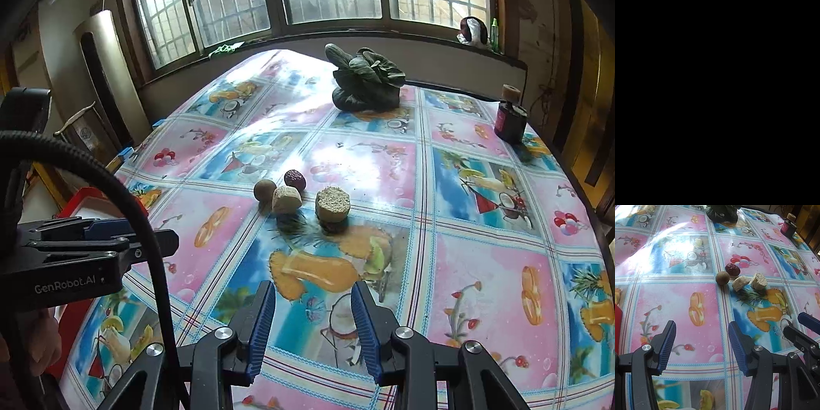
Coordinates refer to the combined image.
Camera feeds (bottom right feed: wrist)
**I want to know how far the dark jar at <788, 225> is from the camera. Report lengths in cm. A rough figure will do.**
33 cm

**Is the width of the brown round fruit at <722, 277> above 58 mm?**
no

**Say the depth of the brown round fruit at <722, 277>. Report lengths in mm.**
195 mm

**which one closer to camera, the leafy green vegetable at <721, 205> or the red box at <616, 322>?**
the red box

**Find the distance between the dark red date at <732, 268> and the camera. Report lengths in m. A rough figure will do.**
0.21 m

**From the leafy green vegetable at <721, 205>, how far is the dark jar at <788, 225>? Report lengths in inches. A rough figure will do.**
10 in

